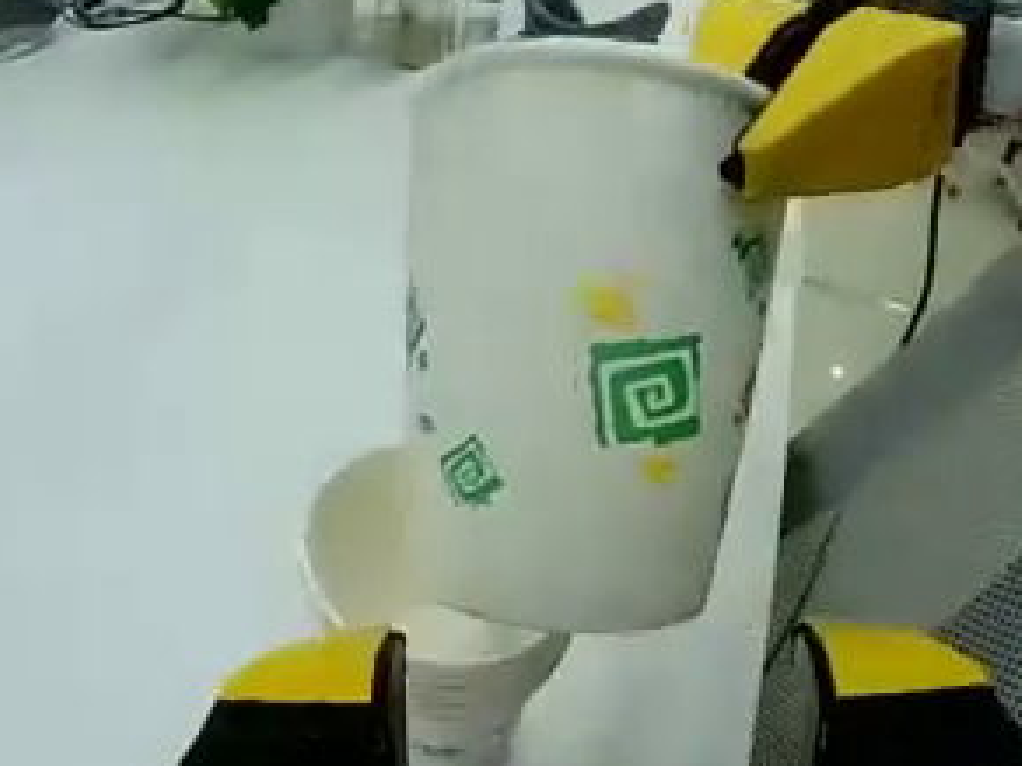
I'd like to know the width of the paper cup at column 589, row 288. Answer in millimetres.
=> I'd estimate 55 mm.
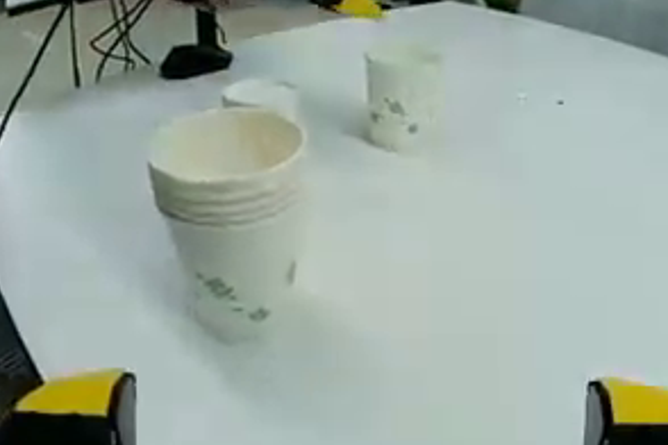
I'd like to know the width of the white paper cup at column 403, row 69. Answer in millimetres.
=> I'd estimate 66 mm.
